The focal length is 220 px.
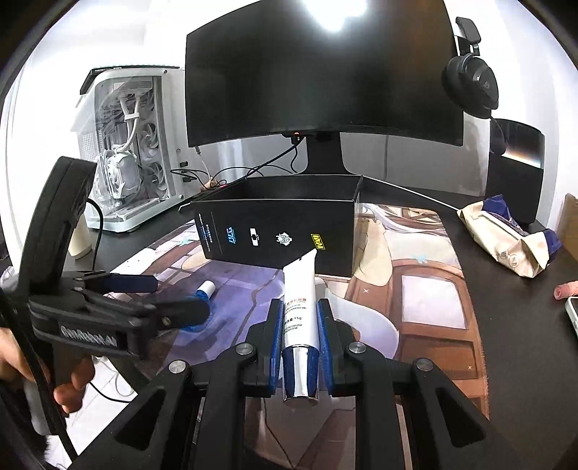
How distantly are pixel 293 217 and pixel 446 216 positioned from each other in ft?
0.95

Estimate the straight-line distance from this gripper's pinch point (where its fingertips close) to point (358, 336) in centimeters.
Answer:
4.7

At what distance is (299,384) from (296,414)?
4.0 centimetres

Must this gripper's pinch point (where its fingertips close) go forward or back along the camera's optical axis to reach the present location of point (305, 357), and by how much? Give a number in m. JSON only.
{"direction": "back", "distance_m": 0.043}

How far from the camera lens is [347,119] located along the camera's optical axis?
12.93 inches

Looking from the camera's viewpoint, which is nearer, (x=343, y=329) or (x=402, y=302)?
(x=343, y=329)

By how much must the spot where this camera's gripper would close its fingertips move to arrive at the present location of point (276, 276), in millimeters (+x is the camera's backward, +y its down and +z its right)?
(-84, -12, -23)

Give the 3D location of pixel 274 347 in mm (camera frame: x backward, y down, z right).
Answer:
(-80, 37, -9)

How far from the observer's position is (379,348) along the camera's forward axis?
12.9 cm

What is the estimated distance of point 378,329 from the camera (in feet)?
0.47

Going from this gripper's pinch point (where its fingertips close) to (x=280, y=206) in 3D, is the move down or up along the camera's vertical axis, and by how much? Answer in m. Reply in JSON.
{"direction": "up", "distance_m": 0.075}

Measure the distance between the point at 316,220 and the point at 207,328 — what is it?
125mm

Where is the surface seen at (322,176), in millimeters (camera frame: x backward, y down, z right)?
(-274, -96, 30)

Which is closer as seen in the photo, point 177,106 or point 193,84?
point 193,84

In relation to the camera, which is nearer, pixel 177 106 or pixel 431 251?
pixel 431 251

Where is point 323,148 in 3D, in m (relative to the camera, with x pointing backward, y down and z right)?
(-0.505, -0.255, 0.061)

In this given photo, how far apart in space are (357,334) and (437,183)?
523 millimetres

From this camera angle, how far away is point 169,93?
392 mm

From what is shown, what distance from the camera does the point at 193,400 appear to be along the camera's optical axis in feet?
0.20

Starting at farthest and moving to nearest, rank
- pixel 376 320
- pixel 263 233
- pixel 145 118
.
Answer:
pixel 145 118
pixel 263 233
pixel 376 320

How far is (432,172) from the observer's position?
1.545 feet

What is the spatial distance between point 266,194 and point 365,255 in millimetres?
168

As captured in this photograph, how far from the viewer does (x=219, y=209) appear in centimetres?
21.2

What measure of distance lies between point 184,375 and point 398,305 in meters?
0.16

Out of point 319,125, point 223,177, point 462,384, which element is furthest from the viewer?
point 223,177

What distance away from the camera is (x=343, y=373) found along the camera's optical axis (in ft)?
0.23

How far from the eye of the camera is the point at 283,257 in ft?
0.70
